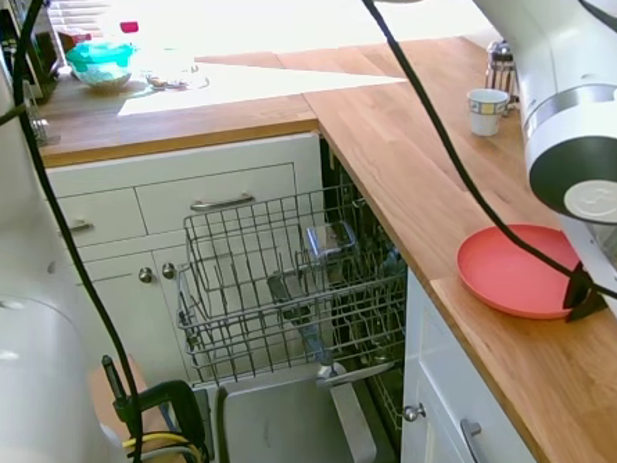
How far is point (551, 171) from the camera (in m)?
0.387
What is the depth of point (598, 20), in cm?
43.5
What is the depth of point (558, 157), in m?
0.379
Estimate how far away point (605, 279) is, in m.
0.533
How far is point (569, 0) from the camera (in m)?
0.412
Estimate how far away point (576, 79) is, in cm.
40.0
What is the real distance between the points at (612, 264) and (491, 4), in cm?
27.2
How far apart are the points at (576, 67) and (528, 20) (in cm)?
5.2
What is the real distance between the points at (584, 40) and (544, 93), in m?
0.056
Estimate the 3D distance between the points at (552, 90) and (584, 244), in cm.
20.7
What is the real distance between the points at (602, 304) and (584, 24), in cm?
28.4
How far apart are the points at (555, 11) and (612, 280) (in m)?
0.261
